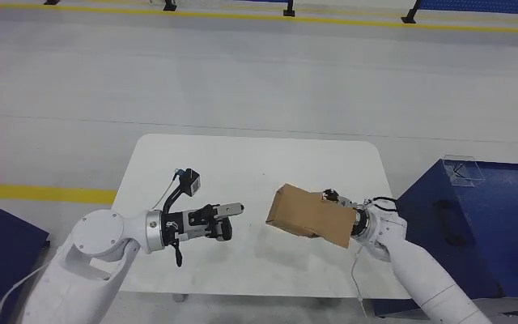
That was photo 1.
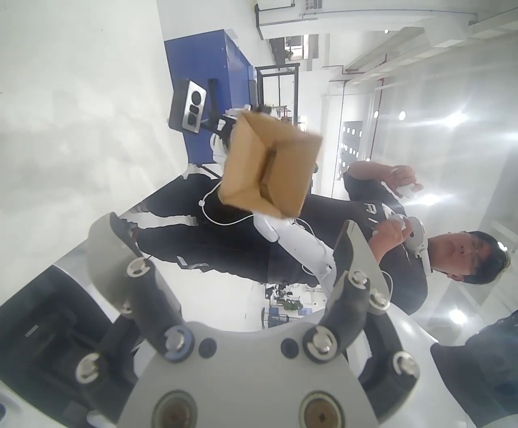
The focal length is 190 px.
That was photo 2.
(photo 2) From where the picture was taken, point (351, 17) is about 4.05m away.
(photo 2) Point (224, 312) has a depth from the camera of 3.25m.
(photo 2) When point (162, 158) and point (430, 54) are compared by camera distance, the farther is point (430, 54).
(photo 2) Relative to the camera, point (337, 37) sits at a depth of 5.70m.
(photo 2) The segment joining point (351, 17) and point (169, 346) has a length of 6.48m.
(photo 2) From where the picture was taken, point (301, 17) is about 4.48m away.
